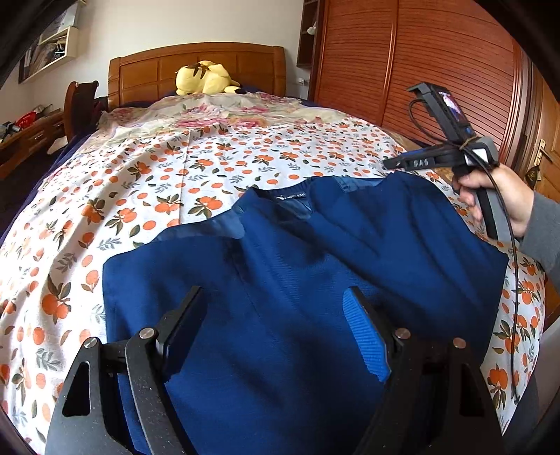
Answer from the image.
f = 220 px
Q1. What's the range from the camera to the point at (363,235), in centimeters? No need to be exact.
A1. Roughly 25 cm.

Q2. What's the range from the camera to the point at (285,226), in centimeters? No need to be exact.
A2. Roughly 25 cm.

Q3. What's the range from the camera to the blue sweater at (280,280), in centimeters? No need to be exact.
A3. Roughly 18 cm.

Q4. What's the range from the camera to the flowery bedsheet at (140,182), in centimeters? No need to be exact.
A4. Roughly 34 cm.

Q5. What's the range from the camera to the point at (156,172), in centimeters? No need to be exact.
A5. Roughly 37 cm.

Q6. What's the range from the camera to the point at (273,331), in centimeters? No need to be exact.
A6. Roughly 15 cm.

